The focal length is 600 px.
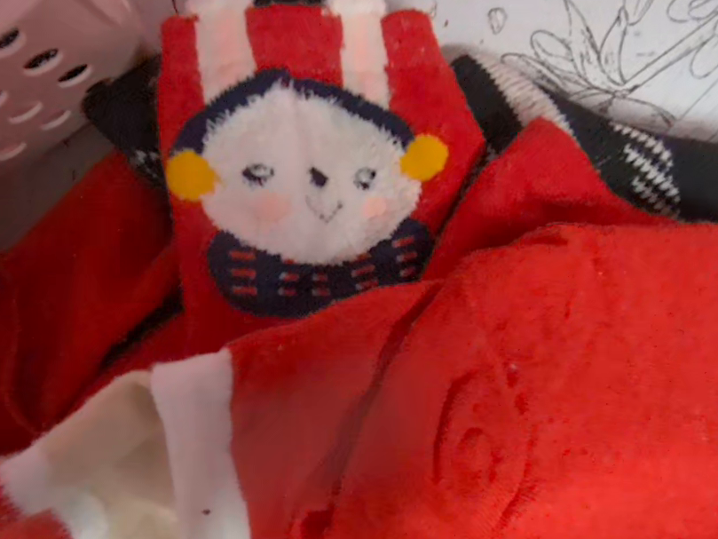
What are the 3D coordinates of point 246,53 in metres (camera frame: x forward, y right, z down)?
(0.139, -0.026, -0.045)

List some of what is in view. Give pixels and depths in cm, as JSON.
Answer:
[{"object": "top red sock", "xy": [311, 179], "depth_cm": 14.0}]

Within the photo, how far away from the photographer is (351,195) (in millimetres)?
151

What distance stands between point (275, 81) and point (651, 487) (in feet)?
0.408

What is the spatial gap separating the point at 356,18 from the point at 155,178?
61 millimetres

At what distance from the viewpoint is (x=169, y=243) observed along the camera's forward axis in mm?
144

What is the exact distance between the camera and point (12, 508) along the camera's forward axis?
108 millimetres

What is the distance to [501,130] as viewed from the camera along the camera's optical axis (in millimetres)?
166

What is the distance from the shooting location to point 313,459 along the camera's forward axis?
125 millimetres

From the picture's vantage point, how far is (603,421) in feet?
0.450

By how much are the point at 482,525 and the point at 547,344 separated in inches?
1.64

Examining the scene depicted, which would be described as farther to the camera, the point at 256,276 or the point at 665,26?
the point at 665,26

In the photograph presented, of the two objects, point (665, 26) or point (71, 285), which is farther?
point (665, 26)

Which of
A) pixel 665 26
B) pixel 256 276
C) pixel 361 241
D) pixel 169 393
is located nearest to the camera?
pixel 169 393

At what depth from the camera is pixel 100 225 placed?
0.145 meters

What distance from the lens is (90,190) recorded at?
5.94 inches

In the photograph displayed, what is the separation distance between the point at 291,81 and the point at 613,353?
0.096m

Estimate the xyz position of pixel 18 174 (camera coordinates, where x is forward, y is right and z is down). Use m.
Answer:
(0.181, -0.104, -0.026)
